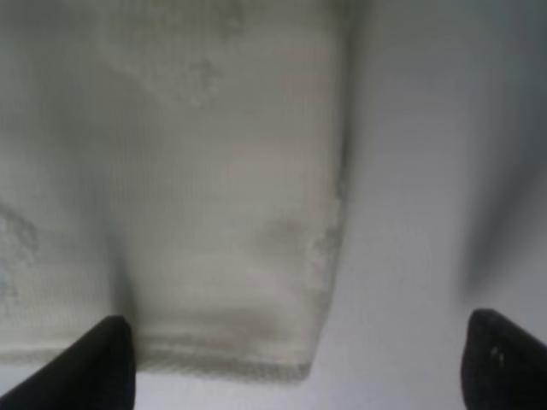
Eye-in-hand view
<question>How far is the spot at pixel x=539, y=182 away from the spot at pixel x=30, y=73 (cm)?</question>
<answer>12.0</answer>
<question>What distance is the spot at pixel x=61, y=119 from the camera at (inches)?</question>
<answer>4.7</answer>
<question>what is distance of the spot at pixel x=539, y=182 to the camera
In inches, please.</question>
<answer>5.0</answer>
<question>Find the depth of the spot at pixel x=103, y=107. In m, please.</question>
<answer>0.118</answer>
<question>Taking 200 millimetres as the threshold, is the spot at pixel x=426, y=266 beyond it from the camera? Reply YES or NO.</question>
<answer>NO.</answer>
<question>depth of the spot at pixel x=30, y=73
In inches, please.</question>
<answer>4.5</answer>
